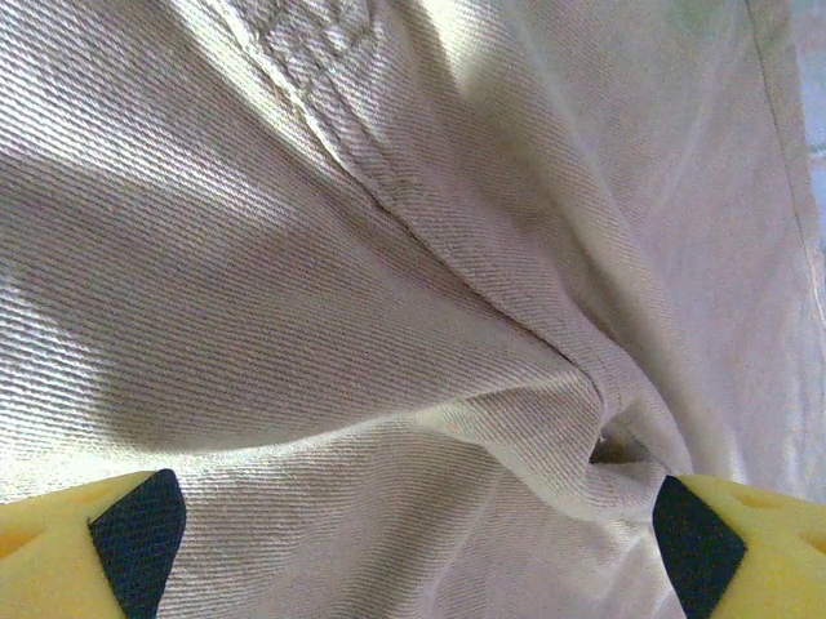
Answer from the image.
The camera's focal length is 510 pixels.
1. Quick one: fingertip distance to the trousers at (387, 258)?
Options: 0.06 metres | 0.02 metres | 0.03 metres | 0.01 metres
0.06 metres
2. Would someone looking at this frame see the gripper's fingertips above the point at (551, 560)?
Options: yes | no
yes
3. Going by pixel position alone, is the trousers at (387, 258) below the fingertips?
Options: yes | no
no
